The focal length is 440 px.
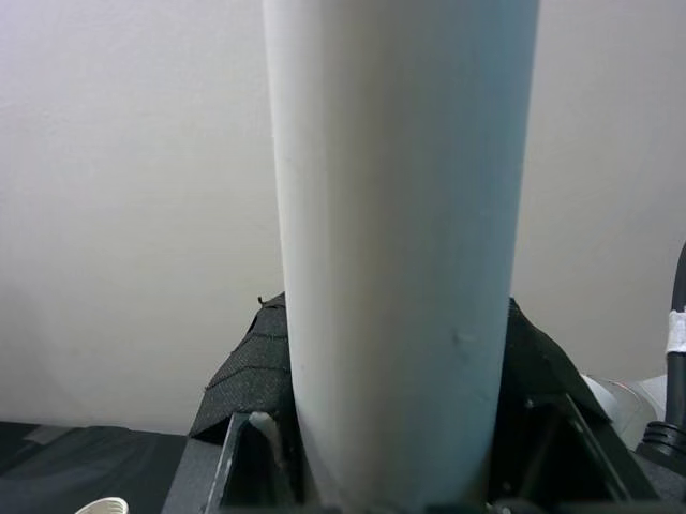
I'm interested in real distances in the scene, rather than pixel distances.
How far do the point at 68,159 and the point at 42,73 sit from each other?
0.105 meters

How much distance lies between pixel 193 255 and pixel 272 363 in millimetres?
534

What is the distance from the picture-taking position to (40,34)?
0.523 meters

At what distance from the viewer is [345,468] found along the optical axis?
6.1cm

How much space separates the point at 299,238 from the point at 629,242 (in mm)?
500

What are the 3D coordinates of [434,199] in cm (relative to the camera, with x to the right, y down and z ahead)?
(1.1, -0.7, 5.6)

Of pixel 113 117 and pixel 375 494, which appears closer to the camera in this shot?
pixel 375 494

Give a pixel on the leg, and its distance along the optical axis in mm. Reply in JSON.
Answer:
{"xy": [398, 246], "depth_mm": 57}

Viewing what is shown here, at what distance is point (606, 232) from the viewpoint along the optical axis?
1.502 ft

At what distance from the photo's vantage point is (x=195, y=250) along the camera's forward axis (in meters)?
0.566

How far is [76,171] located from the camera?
0.571 m

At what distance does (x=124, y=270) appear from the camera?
0.596m

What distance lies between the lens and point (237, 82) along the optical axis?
0.494 meters

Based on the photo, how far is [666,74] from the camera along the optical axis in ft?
1.340

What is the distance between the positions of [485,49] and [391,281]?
0.030 meters

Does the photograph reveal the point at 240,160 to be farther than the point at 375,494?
Yes

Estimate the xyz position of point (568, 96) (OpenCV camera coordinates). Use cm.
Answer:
(22.3, -16.0, 43.1)
